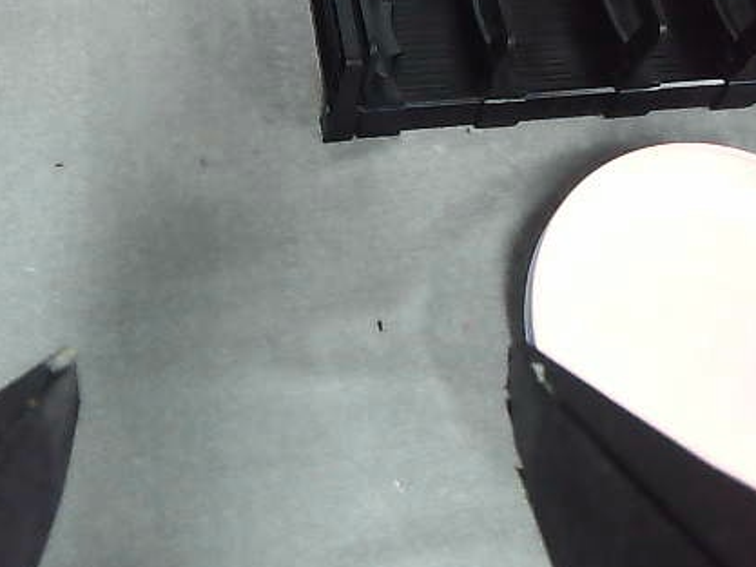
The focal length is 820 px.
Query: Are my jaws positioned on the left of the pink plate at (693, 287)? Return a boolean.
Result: True
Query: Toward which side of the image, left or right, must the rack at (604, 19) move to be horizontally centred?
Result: left
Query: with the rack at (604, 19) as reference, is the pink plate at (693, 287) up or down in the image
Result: down
